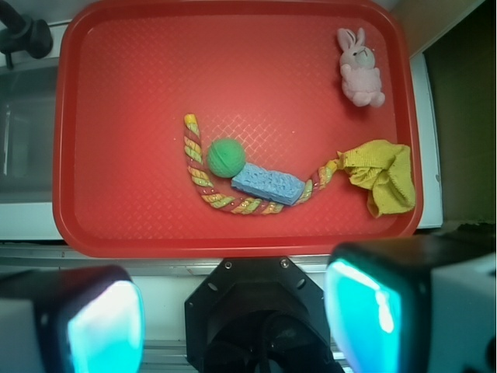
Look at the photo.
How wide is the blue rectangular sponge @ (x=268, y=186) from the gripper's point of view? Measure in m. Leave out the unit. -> 0.030
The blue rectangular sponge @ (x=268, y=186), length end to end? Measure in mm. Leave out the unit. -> 69
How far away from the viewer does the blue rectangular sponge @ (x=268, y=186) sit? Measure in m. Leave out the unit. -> 0.263
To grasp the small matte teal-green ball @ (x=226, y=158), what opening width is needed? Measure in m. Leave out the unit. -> 0.040
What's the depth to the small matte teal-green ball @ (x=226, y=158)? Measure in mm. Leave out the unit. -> 261
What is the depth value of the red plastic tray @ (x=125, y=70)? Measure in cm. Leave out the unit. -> 29.1
